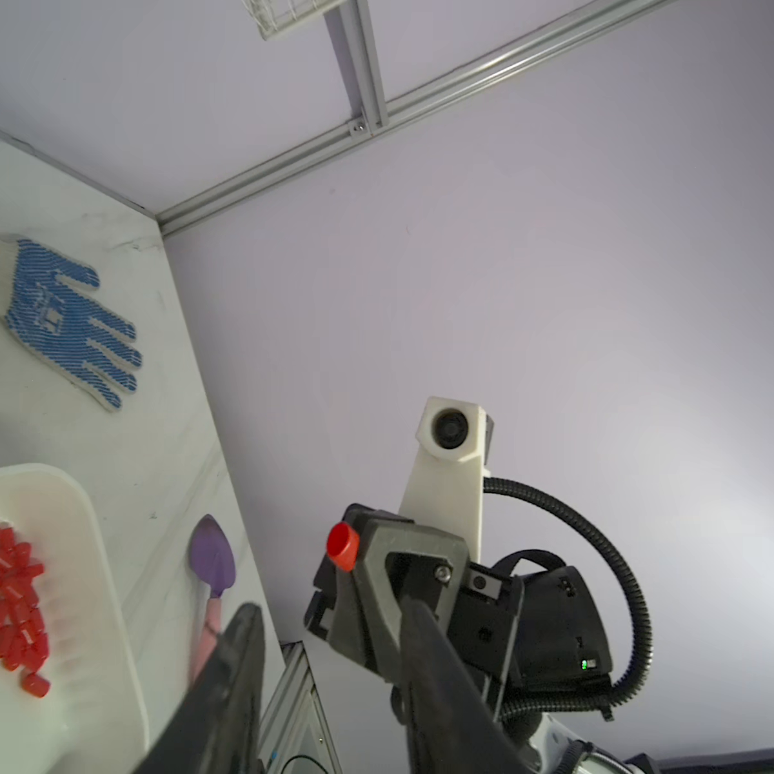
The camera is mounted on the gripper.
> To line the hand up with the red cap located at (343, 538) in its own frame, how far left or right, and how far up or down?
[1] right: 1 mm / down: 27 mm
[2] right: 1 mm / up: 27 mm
1
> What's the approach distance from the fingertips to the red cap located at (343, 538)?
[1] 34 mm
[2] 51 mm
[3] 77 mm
2
